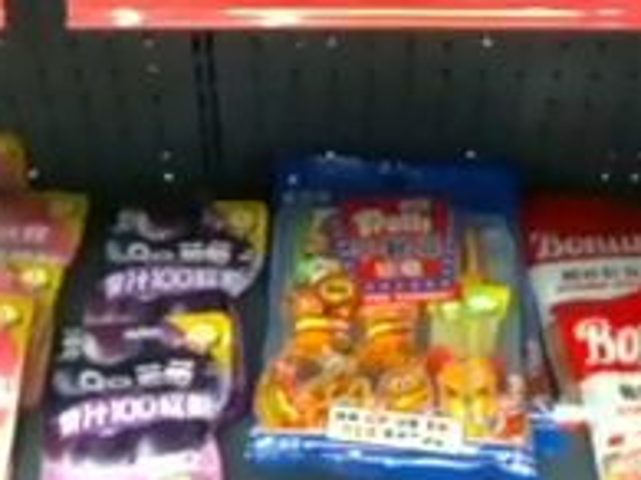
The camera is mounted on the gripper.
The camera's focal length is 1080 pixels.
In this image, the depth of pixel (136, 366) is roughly 668 millimeters.
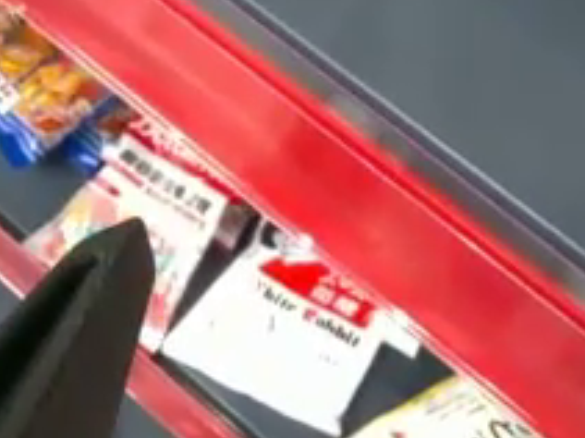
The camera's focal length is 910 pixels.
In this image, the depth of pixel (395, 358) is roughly 662 millimeters.
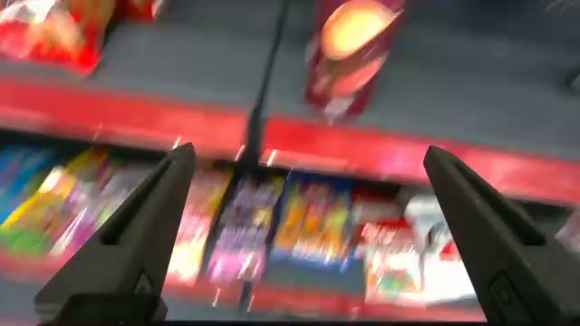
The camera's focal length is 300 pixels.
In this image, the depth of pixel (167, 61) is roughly 321 millimeters.
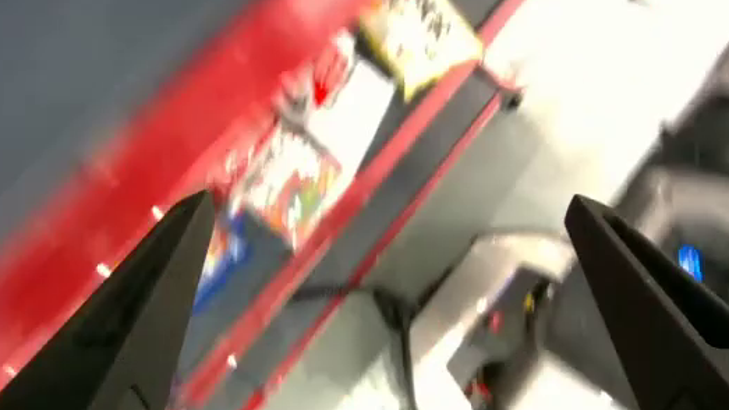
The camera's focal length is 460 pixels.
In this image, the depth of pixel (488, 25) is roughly 723 millimeters.
